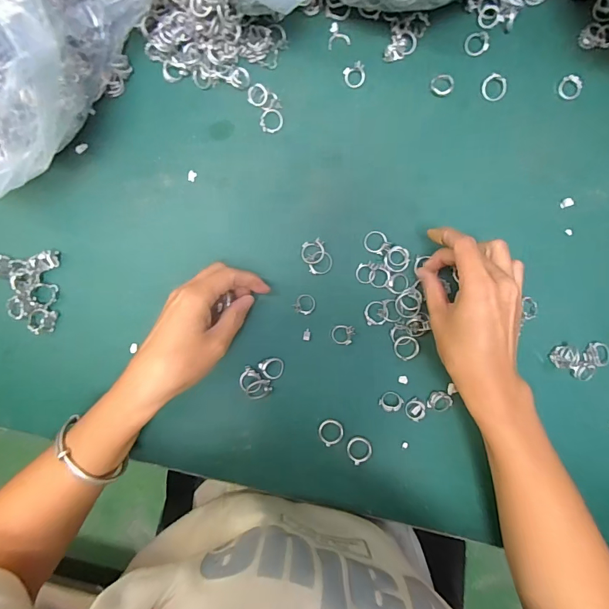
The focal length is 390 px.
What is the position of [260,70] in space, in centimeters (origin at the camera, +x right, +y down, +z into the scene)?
(-4.0, -21.6, 35.7)

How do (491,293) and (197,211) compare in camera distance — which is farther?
(197,211)

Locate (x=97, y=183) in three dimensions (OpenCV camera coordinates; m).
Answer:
(-0.191, -0.112, 0.358)

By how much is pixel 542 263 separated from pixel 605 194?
0.085m

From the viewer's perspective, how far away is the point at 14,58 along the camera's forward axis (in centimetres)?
21.9

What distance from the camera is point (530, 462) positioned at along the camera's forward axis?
273 millimetres

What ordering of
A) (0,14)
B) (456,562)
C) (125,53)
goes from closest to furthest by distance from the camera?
(0,14) < (125,53) < (456,562)

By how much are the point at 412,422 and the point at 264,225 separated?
0.225 m

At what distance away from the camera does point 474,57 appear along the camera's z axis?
0.362m

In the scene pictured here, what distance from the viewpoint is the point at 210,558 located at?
0.231 meters

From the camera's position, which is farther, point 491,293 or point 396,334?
point 396,334

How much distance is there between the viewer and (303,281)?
0.355 meters

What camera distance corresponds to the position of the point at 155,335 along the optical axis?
282 mm

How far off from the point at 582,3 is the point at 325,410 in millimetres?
445

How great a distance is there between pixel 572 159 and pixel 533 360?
0.194 m

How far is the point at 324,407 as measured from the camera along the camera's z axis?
13.87 inches

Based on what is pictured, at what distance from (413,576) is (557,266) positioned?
0.293 meters

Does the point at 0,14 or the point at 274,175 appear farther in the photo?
the point at 274,175

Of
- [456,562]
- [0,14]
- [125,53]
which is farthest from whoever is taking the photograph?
[456,562]

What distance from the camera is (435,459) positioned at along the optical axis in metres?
0.351

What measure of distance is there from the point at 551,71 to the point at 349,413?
370 millimetres

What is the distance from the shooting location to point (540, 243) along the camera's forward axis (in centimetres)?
36.5

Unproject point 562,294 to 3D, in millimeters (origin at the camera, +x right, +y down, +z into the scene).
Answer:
(242, -10, 364)
